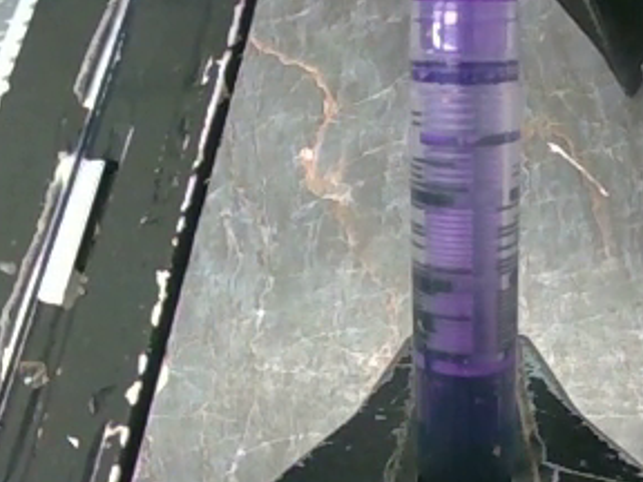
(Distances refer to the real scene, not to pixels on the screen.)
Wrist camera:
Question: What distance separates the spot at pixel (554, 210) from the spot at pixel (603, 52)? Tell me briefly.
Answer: About 6.3 cm, straight-line.

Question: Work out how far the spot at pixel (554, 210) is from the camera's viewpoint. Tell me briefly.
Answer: Somewhere near 36.4 cm.

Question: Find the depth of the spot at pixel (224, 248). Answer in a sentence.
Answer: The camera is 41.0 cm from the spot at pixel (224, 248).

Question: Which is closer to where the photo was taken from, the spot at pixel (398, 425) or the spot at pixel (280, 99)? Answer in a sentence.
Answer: That would be the spot at pixel (398, 425).

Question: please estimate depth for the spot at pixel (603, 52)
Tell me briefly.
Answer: About 35.2 cm from the camera.

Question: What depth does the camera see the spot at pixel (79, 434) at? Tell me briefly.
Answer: Approximately 39.4 cm.

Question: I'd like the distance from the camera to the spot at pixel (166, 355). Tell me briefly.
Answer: Roughly 39.6 cm from the viewpoint.

